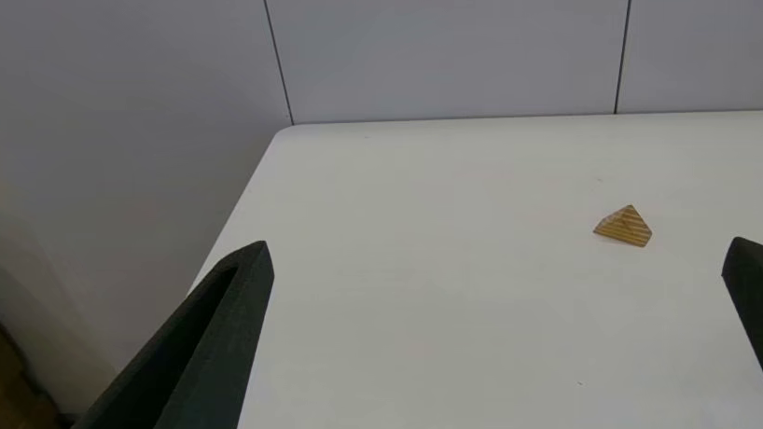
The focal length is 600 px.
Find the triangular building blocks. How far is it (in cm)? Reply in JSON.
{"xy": [624, 226], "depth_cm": 54.8}
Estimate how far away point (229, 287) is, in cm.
10.5
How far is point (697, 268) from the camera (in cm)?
50.4
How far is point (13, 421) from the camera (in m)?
1.005
